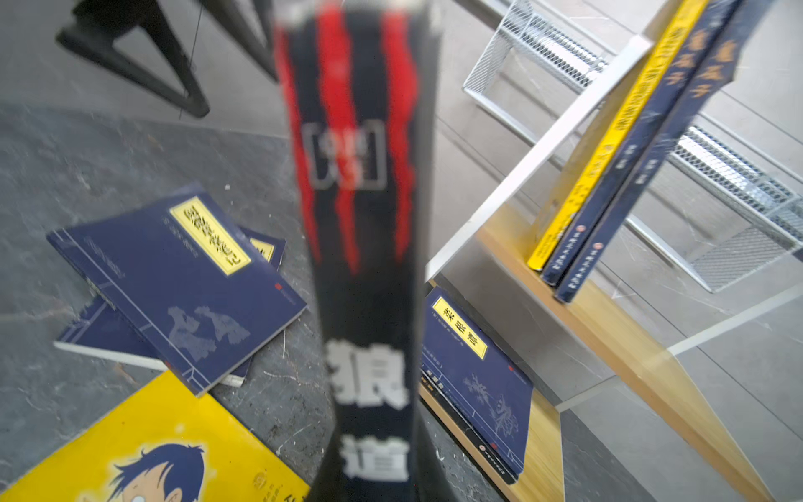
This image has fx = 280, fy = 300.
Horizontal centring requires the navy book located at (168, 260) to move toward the right.
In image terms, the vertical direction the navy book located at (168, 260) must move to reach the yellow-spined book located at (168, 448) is down.
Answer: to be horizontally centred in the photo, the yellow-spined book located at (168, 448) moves right.
